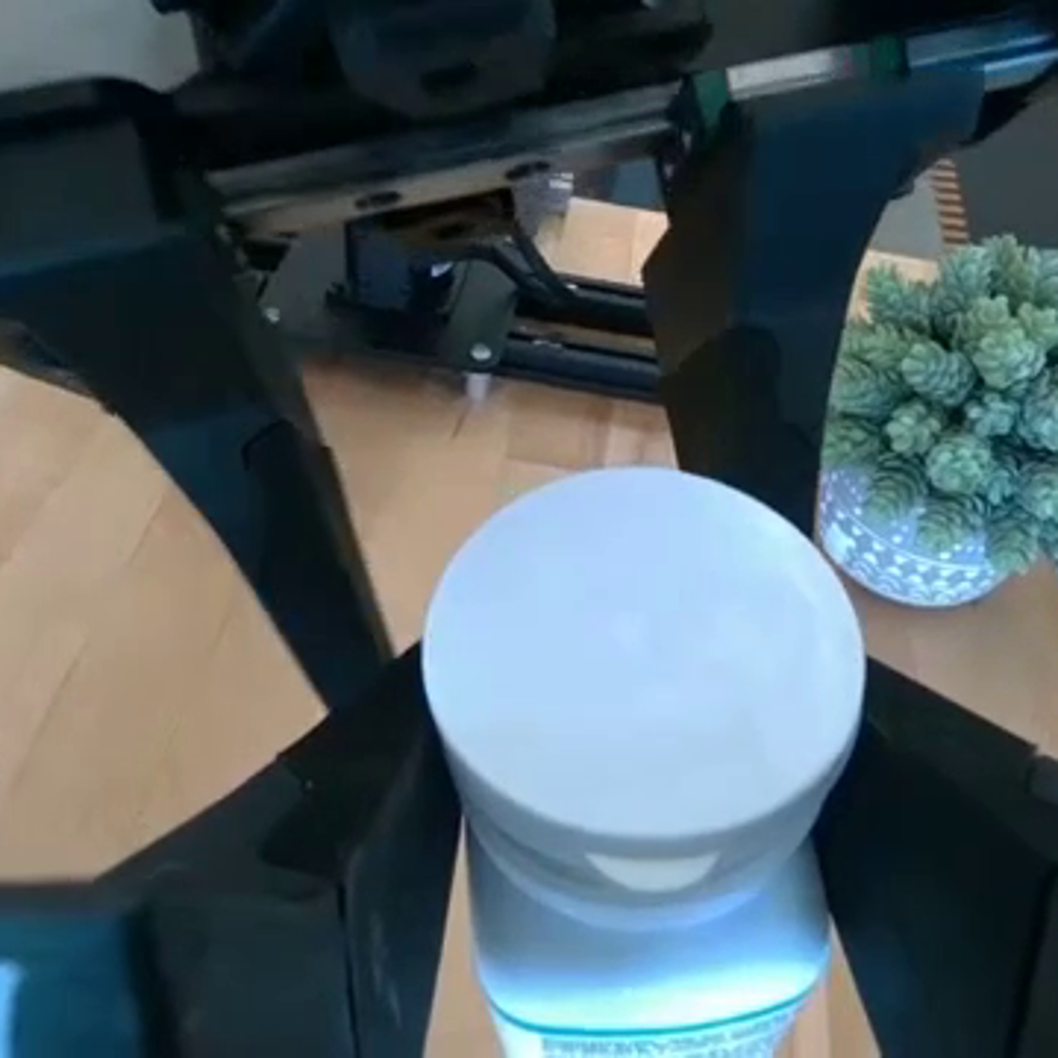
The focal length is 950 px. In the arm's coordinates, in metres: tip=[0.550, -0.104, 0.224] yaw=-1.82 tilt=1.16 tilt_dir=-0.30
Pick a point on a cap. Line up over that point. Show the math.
Cap: at (642, 662)
Going straight down, the gripper lands at: (626, 693)
Gap right in the image ≈ -0.004 m
Gap up in the image ≈ -0.014 m, after correcting for the viewing angle (in raw pixels, the point is above the landing spot)
Image right, in the arm's axes = (cos(yaw), sin(yaw)) = (cos(-1.82), sin(-1.82)) = (-0.247, -0.969)
Image up, in the arm's axes = (-sin(yaw), cos(yaw)) = (0.969, -0.247)
Move = gap right * image right + gap up * image up = -0.004 * (-0.247, -0.969) + (-0.014) * (0.969, -0.247) = (-0.013, 0.007) m
Target = tip + move = (0.550, -0.104) + (-0.013, 0.007) = (0.537, -0.097) m
Distance to move = sqrt((-0.013)^2 + 0.007^2) = 0.015 m
Lined up before moving (within 0.02 m)? 0.015 < 0.02, so yes
